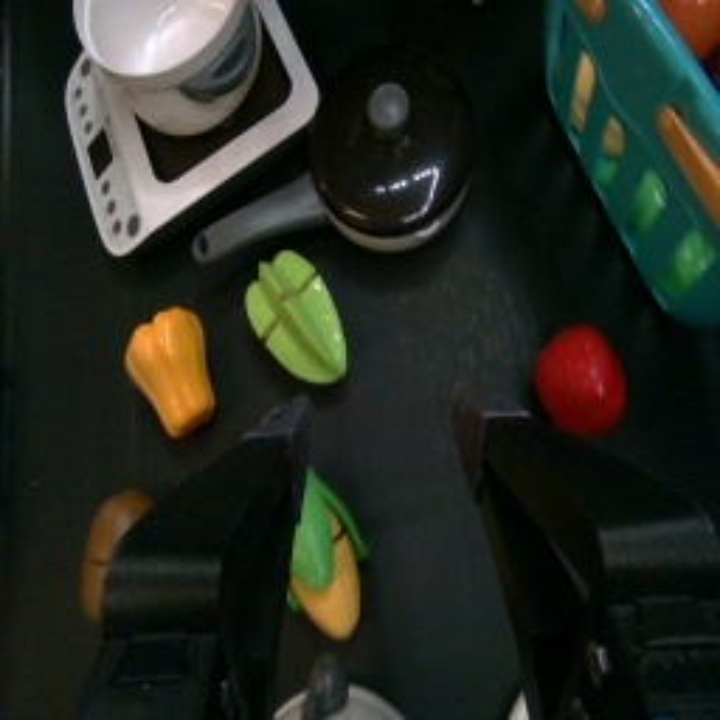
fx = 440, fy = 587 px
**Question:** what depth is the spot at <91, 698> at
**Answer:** 6.5 cm

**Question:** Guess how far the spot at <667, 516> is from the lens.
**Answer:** 7.3 cm

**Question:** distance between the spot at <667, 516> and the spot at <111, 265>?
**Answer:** 37.1 cm

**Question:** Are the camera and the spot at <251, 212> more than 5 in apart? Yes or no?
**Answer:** Yes

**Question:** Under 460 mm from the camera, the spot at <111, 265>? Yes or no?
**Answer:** Yes

